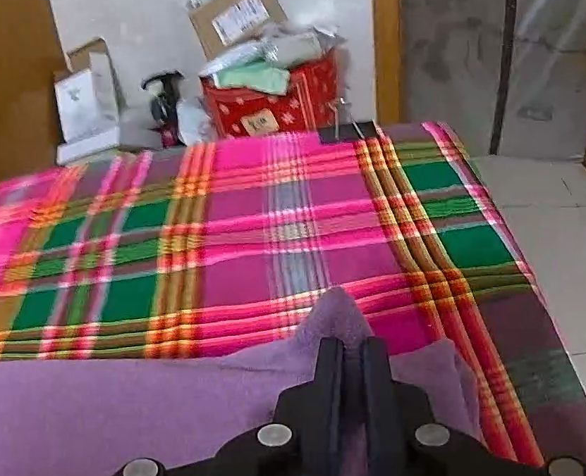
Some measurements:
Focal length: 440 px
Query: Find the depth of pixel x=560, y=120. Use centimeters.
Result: The z-distance from the camera to pixel x=560, y=120 is 137 centimeters.
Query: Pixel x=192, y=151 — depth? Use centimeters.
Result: Pixel x=192, y=151 lies at roughly 37 centimeters from the camera.
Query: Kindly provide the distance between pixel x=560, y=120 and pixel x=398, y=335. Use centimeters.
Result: The estimated distance from pixel x=398, y=335 to pixel x=560, y=120 is 159 centimeters.
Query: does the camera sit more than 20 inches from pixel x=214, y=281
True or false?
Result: false
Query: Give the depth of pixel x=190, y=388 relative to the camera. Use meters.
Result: The z-distance from the camera to pixel x=190, y=388 is 0.18 meters.
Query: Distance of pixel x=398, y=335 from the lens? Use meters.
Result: The distance between the lens and pixel x=398, y=335 is 0.20 meters.
